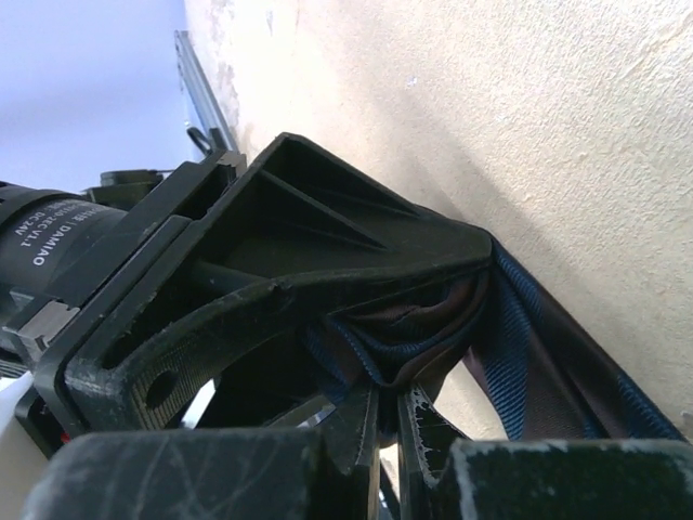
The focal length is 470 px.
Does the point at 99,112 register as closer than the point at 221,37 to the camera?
No

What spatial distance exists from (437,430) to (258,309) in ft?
0.166

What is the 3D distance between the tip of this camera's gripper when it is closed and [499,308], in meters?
0.048

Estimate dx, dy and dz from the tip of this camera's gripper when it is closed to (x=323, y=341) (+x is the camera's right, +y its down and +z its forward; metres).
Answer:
(-0.021, -0.013, 0.002)

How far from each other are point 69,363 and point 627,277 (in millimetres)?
128

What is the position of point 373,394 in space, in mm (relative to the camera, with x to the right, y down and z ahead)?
(7, 34, 119)

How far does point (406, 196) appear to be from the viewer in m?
0.213

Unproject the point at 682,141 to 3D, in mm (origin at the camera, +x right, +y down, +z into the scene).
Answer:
(74, -26, 96)

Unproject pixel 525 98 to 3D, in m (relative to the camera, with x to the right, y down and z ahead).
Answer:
(0.054, -0.049, 0.136)

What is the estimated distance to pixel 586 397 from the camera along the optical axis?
13.5cm

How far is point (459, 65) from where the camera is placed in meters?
0.160

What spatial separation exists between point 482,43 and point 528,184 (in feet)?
0.158

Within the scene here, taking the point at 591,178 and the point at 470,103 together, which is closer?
the point at 591,178

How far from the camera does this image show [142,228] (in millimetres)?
129

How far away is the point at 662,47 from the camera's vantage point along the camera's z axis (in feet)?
0.315

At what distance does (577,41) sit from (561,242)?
0.180 feet

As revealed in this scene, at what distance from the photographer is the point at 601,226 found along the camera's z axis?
0.120m

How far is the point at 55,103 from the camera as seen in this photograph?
0.700 meters

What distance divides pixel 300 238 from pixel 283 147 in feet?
0.106

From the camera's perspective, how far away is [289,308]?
12.1cm

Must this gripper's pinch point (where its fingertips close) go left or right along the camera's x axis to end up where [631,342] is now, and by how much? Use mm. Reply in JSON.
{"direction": "right", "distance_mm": 63}

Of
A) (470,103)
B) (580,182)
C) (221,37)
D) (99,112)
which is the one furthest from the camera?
(99,112)

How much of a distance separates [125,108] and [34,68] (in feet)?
0.382

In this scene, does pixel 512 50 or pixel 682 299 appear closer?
pixel 682 299

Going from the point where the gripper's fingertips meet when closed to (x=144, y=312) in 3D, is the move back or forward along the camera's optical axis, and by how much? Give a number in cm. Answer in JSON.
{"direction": "back", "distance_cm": 4.1}

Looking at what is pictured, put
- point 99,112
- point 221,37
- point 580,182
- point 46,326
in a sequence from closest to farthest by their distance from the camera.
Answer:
point 46,326 → point 580,182 → point 221,37 → point 99,112

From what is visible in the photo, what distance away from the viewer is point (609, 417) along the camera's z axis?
12.9 centimetres
